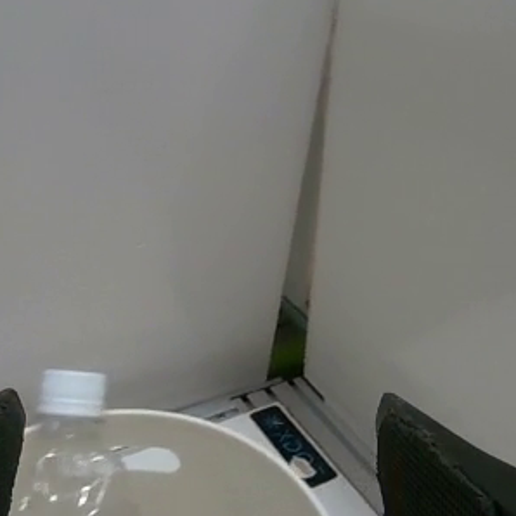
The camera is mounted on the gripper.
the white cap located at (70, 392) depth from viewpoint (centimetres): 32
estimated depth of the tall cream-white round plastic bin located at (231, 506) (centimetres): 34
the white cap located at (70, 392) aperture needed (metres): 0.02
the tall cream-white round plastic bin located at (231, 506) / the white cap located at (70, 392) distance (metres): 0.10
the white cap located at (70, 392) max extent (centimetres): 3
